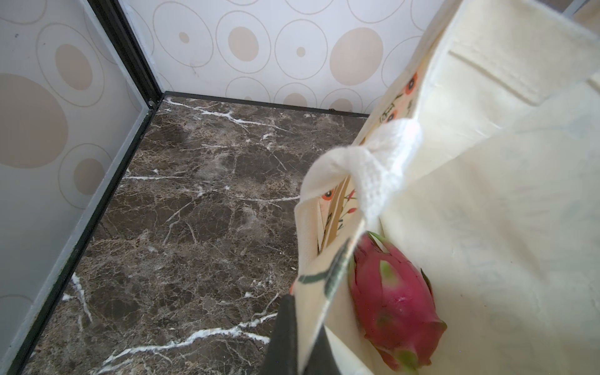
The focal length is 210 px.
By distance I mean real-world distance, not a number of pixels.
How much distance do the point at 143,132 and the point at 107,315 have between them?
28.9 cm

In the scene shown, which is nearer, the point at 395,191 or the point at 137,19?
the point at 395,191

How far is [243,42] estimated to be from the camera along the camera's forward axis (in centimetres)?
40.2

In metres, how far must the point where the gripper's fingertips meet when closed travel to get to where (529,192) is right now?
0.21

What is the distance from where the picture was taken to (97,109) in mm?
364

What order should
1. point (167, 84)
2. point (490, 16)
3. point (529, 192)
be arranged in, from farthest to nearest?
point (167, 84) > point (529, 192) > point (490, 16)

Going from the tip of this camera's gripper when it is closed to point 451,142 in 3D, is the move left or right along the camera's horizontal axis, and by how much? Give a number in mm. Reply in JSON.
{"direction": "right", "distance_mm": 112}

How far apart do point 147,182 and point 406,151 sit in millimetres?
399

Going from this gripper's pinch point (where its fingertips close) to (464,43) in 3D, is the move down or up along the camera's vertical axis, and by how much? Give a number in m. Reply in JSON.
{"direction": "up", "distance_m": 0.115}

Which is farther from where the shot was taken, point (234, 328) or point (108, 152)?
point (108, 152)

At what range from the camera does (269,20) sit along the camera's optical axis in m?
0.37

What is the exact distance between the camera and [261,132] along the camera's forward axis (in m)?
0.43

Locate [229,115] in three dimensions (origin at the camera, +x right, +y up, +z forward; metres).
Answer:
(-0.142, 0.141, 0.441)

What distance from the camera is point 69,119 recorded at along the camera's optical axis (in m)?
0.32

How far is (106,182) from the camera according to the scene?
0.39m

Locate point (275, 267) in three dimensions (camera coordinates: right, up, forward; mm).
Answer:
(-31, -108, 304)

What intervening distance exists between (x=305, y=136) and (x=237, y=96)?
0.20m

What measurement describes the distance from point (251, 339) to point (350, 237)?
10.32 inches

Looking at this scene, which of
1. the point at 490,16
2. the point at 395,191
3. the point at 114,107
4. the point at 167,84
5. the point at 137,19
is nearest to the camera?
the point at 395,191

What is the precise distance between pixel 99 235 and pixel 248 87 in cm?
36.8

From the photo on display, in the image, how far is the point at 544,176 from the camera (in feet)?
0.53

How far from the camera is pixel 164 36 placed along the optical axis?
0.40m

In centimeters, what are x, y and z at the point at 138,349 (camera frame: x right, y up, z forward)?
(-18.5, -17.6, 24.5)

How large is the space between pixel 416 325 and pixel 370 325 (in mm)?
44

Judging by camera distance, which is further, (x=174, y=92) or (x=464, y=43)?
(x=174, y=92)

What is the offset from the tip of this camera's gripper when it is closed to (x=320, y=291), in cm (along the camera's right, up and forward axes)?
(0.8, 2.0, -2.8)

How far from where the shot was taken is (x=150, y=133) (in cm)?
39.7
